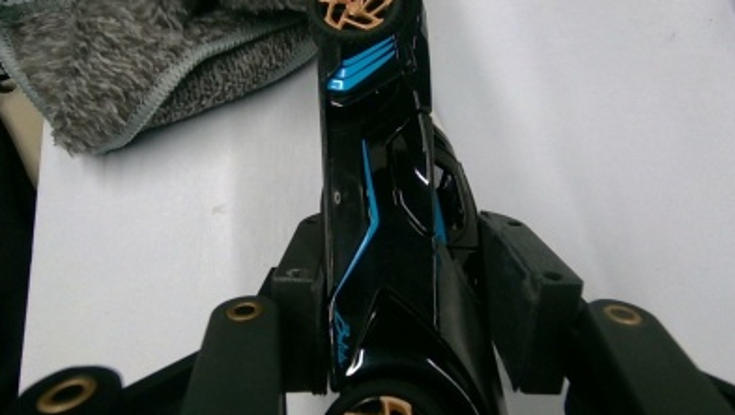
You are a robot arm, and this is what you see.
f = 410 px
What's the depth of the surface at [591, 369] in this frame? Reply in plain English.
The surface at [591, 369] has a depth from the camera of 2.4 inches.
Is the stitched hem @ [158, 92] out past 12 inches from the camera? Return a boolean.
false
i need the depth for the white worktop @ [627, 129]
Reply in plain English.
Seen from the camera, the white worktop @ [627, 129] lies at a depth of 6.1 inches.
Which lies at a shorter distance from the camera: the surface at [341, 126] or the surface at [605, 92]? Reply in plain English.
In this photo, of the surface at [341, 126] and the surface at [605, 92], the one closer to the camera is the surface at [341, 126].
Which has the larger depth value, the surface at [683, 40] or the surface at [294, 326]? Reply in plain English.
Comparing the surface at [683, 40] with the surface at [294, 326], the object at greater depth is the surface at [683, 40].
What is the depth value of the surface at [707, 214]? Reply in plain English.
The distance from the camera to the surface at [707, 214] comes out to 5.6 inches.
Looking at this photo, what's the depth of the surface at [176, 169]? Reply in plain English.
The surface at [176, 169] appears at a camera distance of 6.0 inches.
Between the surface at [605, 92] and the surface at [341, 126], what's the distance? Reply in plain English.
The estimated distance from the surface at [341, 126] to the surface at [605, 92] is 5.2 inches.
